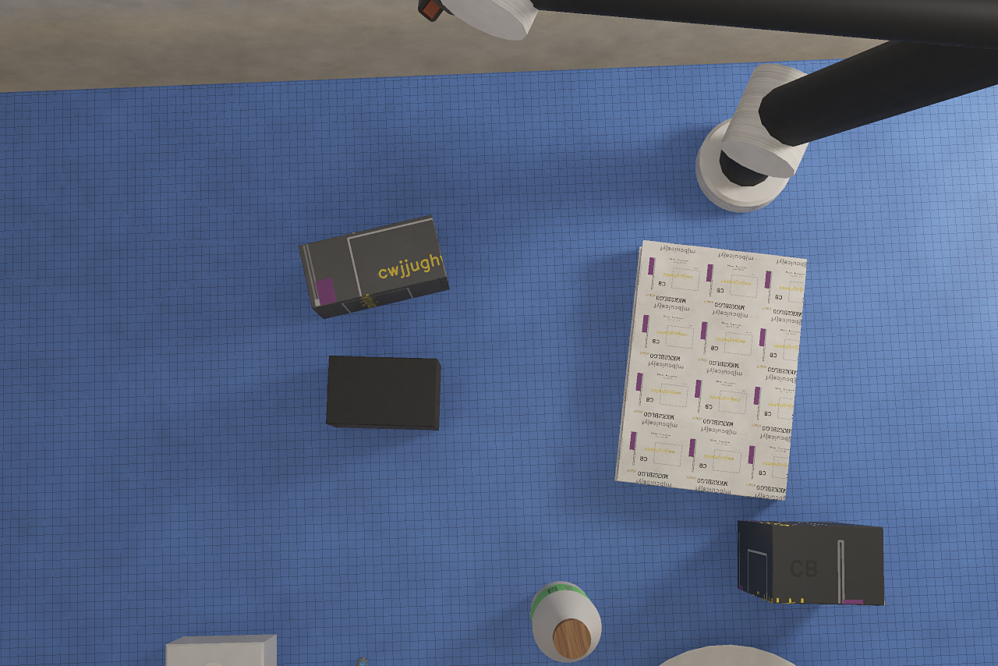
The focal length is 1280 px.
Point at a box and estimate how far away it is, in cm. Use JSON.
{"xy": [383, 392], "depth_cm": 120.0}
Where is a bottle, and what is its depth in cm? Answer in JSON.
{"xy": [564, 622], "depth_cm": 101.6}
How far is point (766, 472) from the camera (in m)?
1.22
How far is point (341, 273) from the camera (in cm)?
120.7
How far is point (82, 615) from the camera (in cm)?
124.7
